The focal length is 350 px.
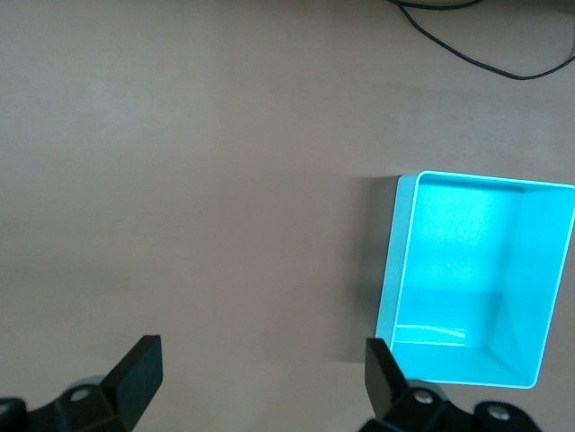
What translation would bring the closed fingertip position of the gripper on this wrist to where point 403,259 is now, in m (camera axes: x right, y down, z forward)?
(0.172, 0.000, 0.327)

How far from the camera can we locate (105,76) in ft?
1.73

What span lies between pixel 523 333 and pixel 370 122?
1.400 ft

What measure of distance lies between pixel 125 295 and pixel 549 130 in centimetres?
76.3

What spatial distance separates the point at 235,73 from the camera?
21.06 inches

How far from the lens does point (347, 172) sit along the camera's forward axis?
570mm

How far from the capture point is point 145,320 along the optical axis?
1.966 ft

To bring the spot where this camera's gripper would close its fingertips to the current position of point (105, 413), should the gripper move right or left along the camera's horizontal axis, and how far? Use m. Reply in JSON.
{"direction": "left", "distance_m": 0.042}

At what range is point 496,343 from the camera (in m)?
0.63

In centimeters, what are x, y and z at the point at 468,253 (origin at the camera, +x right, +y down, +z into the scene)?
(31.2, 6.3, 60.2)

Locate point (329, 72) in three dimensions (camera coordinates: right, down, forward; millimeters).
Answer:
(62, -226, 540)

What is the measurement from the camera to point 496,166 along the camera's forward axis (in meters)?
0.58

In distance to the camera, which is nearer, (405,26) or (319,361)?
(405,26)

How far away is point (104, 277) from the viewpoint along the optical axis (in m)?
0.58

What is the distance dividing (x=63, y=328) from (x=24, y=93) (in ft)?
1.27

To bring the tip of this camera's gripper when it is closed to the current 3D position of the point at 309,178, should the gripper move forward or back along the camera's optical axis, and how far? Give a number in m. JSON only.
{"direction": "forward", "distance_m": 0.405}

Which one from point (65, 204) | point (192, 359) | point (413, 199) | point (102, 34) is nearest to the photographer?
point (413, 199)

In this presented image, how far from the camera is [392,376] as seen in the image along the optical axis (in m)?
0.12

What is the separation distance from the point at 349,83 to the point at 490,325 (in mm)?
498

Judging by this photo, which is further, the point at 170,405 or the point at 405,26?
the point at 170,405

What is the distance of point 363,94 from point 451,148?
0.17m

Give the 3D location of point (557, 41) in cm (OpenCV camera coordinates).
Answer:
(42.3, -27.7, 54.5)

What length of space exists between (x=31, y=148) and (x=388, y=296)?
60.8cm

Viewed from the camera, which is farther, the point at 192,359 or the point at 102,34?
the point at 192,359

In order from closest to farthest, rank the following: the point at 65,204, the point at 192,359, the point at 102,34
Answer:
1. the point at 102,34
2. the point at 65,204
3. the point at 192,359

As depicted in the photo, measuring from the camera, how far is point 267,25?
1.721 feet

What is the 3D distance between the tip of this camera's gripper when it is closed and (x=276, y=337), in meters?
0.48
